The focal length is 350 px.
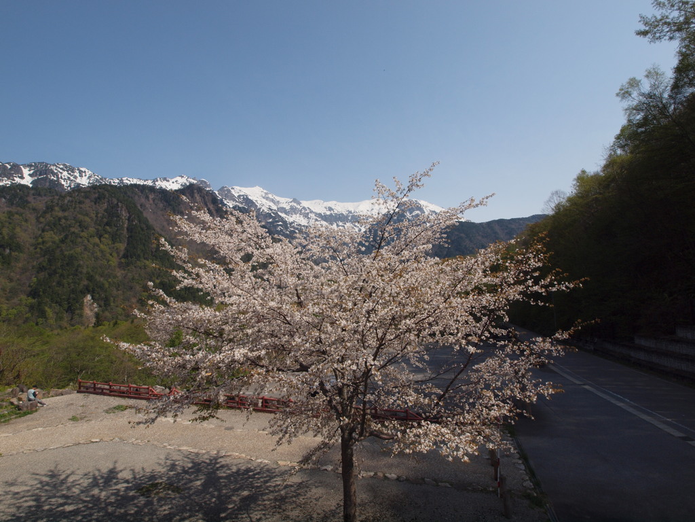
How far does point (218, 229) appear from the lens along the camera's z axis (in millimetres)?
5926

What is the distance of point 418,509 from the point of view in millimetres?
6293

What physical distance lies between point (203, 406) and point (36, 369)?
69.8 ft

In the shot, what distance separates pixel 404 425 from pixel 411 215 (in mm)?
3709

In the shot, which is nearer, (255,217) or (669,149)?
(255,217)

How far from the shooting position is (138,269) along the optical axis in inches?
2916

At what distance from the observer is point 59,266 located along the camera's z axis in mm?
68625

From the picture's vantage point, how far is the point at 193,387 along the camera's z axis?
15.2 ft

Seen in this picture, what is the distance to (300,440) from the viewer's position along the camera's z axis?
962 cm

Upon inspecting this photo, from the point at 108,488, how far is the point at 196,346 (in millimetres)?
5534

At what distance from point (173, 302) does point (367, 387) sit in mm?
3138

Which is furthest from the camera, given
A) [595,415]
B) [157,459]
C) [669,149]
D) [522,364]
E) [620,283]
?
[620,283]

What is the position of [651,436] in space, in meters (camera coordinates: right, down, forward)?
(7.89, 4.56, 9.19)

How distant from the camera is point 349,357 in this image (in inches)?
168

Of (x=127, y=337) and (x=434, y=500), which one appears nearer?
(x=434, y=500)

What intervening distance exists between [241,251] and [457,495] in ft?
19.9

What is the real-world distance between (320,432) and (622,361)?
70.9 ft

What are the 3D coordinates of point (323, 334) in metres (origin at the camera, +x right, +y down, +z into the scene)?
(-0.30, 0.90, 4.38)

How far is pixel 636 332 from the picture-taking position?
20.8m

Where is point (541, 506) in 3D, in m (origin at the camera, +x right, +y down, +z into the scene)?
(3.45, 4.35, 6.29)

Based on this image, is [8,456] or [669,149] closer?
[8,456]

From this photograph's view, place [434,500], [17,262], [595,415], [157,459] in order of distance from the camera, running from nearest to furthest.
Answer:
1. [434,500]
2. [157,459]
3. [595,415]
4. [17,262]

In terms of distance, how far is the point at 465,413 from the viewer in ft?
16.0
